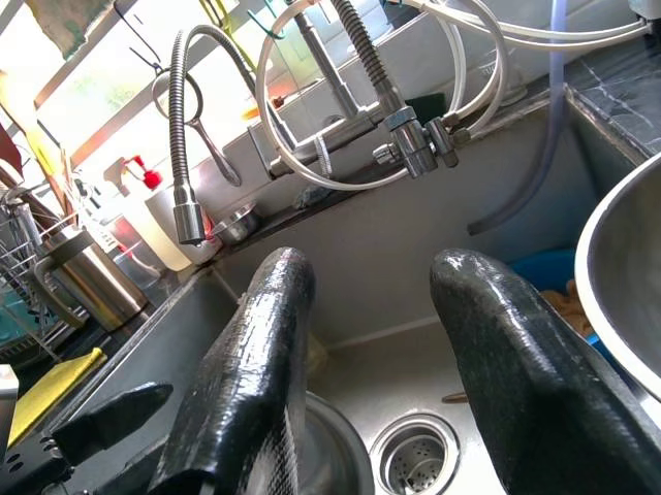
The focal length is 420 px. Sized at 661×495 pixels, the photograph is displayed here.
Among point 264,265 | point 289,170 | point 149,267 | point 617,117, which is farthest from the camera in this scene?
point 149,267

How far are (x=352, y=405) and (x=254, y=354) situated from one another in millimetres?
529

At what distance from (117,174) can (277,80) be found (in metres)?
0.312

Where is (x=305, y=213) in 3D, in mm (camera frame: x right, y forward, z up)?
(-31, 556, 36)

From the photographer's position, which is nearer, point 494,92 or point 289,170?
point 494,92

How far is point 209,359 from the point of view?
64 millimetres

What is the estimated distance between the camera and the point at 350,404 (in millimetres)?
551

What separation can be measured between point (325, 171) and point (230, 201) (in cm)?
24.8

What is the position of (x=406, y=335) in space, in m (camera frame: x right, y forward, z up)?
(0.114, 0.597, -0.139)

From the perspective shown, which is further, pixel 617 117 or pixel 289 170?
pixel 289 170

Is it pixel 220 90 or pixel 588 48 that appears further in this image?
pixel 220 90

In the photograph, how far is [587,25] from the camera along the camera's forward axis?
38.9 cm

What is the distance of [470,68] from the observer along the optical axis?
1.462 feet

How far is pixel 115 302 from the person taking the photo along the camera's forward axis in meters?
0.603

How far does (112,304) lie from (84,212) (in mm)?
222

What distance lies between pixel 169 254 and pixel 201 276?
100 mm

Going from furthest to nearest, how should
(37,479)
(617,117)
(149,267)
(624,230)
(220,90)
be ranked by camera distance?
1. (149,267)
2. (220,90)
3. (617,117)
4. (37,479)
5. (624,230)

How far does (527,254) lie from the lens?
0.493 meters

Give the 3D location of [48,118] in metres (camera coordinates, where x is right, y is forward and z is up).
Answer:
(-0.492, 0.713, 0.216)

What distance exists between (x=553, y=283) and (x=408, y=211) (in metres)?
0.186

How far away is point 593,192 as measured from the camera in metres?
0.423

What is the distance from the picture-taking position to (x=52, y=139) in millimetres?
724

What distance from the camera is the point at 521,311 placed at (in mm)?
67
